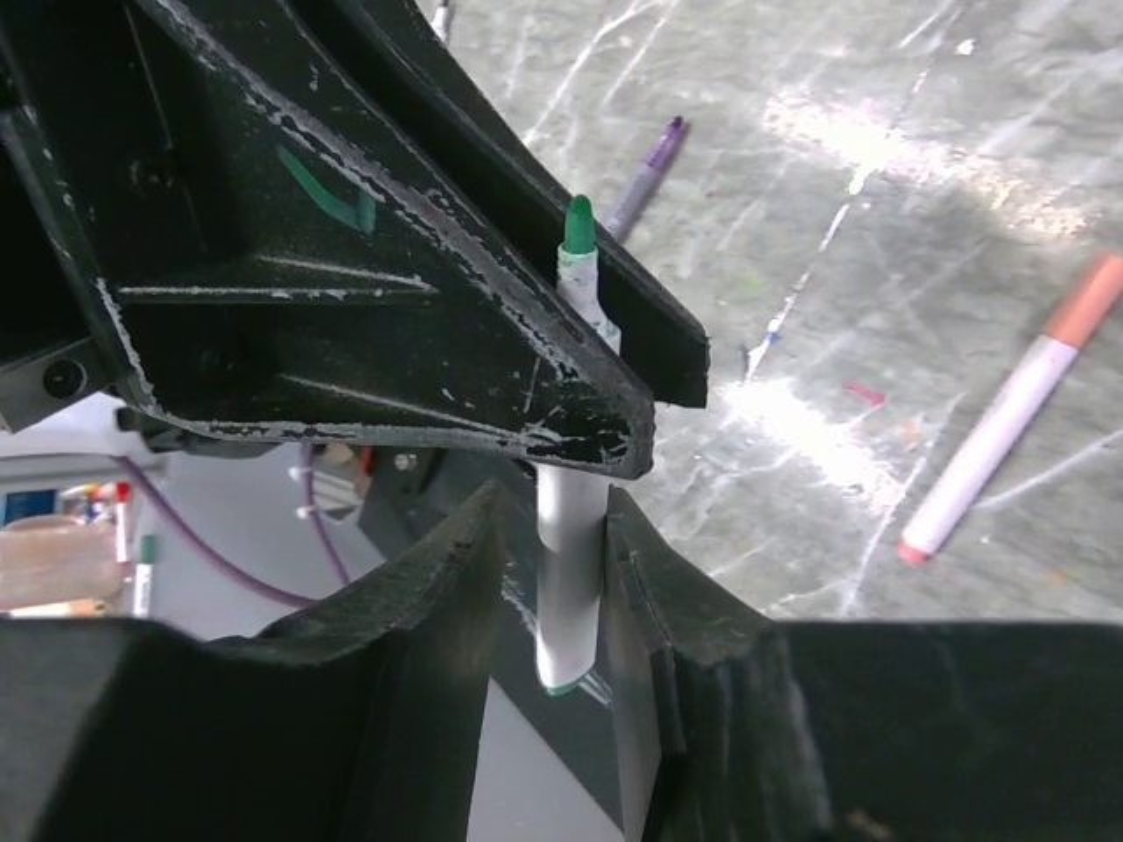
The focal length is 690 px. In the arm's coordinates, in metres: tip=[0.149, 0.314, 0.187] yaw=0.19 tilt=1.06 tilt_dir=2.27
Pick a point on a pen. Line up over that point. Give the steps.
Pen: pixel (1085, 306)
Where the gripper would land: (848, 458)
Error right in the picture ≈ 0.079 m
Error up in the picture ≈ 0.053 m
Picture right, in the arm's axes = (cos(yaw), sin(yaw)) = (cos(0.19), sin(0.19)) = (0.982, 0.189)
Picture up, in the arm's axes = (-sin(yaw), cos(yaw)) = (-0.189, 0.982)
Move = error right × picture right + error up × picture up = 0.079 × (0.982, 0.189) + 0.053 × (-0.189, 0.982) = (0.068, 0.067) m
Target = tip + move = (0.149, 0.314) + (0.068, 0.067) = (0.217, 0.381) m
Length of the move = √(0.068² + 0.067²) = 0.095 m
Lined up before moving (within 0.02 m)? 0.095 ≥ 0.02, so no
